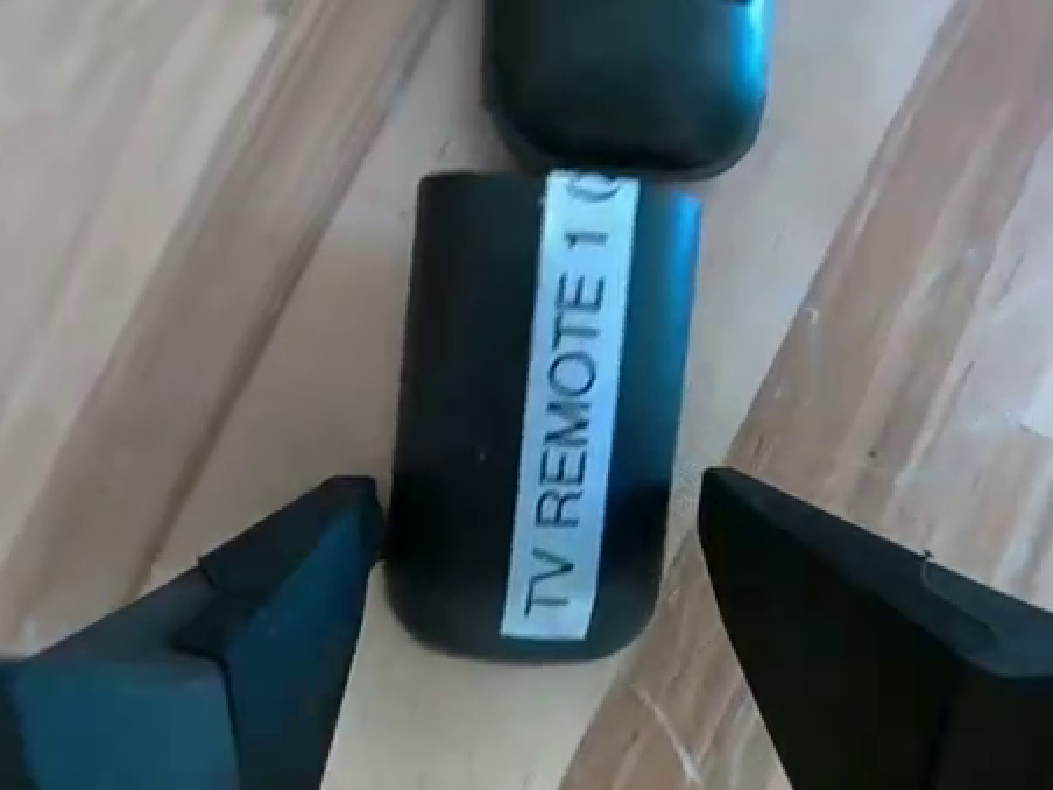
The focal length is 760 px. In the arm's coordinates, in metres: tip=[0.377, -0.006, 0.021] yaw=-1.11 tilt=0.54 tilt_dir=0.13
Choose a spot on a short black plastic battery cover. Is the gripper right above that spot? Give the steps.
Short black plastic battery cover: at (541, 406)
Spot straight below the gripper: (543, 507)
Error right in the image ≈ -0.006 m
Error up in the image ≈ 0.013 m
Image right, in the arm's axes = (cos(yaw), sin(yaw)) = (cos(-1.11), sin(-1.11)) = (0.445, -0.896)
Image up, in the arm's axes = (-sin(yaw), cos(yaw)) = (0.896, 0.445)
Move = error right × image right + error up × image up = -0.006 × (0.445, -0.896) + 0.013 × (0.896, 0.445) = (0.009, 0.011) m
Goal = tip + move = (0.377, -0.006) + (0.009, 0.011) = (0.386, 0.005) m
Length of the move = √(0.009² + 0.011²) = 0.014 m
Lined up (within 0.02 m)? 0.014 < 0.02, so yes
